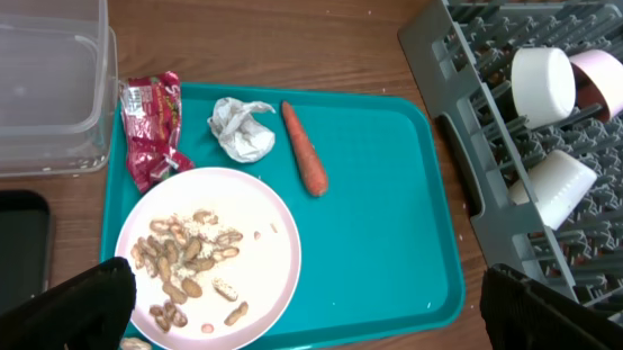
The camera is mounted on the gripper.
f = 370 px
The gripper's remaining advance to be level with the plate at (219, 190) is 0.274 m.
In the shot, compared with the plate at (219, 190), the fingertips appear lower.
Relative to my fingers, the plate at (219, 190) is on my left.
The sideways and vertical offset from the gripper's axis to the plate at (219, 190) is 0.100 m to the left and 0.150 m down.
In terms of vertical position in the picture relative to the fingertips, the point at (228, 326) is further down.
